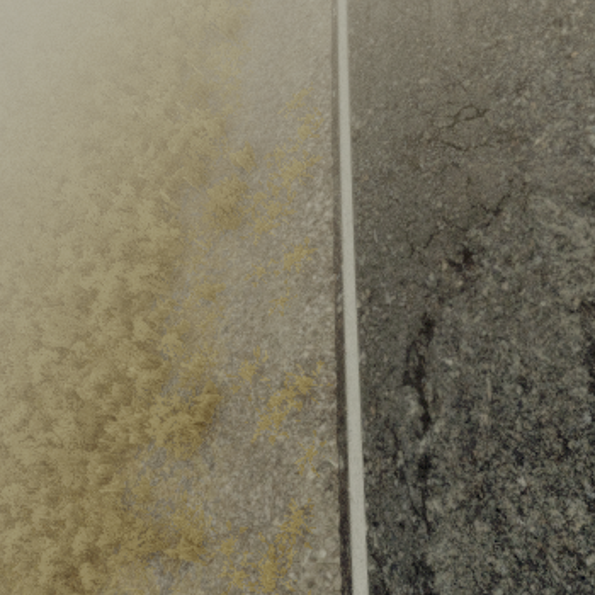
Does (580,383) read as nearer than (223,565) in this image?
Yes

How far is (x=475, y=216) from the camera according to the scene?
21.2 feet

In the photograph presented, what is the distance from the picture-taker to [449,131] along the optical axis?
7249mm

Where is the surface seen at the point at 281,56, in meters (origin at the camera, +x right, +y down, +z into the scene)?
(-0.35, -4.38, 10.40)

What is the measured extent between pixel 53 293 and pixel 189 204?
3289 mm

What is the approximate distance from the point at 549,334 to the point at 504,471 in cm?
140

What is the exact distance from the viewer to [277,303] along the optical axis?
24.8 feet

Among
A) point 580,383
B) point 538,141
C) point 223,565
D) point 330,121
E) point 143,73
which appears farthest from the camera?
point 143,73

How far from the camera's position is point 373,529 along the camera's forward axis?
17.6 ft

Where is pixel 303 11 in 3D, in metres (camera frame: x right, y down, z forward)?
(0.06, -5.34, 10.73)

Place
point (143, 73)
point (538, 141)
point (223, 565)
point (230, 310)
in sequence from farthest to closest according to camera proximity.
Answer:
point (143, 73) → point (230, 310) → point (538, 141) → point (223, 565)

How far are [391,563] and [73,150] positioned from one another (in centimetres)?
1150

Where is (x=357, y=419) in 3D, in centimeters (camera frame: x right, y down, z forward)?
(65, 137, 602)

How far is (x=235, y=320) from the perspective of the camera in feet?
25.7

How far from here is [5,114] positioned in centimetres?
1593

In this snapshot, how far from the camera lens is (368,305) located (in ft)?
21.9

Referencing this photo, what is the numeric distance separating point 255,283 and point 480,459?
159 inches

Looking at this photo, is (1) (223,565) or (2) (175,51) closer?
(1) (223,565)

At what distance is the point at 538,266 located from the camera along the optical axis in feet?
19.0

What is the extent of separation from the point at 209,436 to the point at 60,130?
10371mm

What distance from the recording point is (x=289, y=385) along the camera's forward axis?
6862 millimetres

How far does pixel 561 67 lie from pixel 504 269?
2.69m

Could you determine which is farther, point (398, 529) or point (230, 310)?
point (230, 310)
